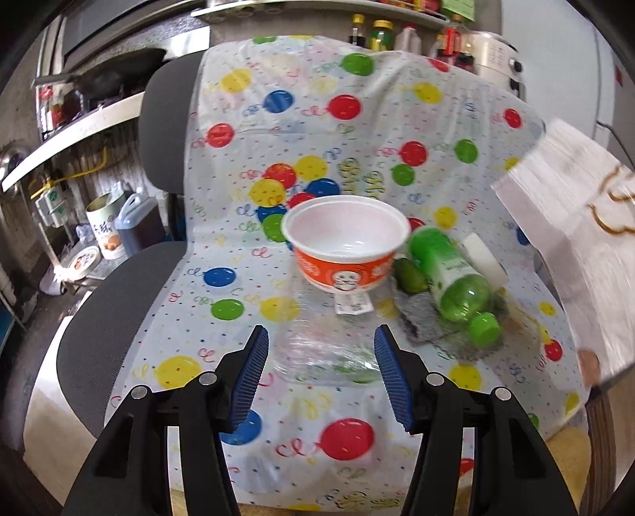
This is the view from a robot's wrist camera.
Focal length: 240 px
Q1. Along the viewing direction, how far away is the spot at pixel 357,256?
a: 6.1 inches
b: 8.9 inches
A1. b

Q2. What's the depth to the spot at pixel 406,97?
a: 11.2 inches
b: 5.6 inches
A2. a

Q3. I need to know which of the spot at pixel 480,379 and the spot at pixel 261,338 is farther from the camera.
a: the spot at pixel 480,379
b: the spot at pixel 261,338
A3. a

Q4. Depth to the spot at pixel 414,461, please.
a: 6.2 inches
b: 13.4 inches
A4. a

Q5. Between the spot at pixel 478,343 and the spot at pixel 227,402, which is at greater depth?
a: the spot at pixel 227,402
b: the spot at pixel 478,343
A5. b

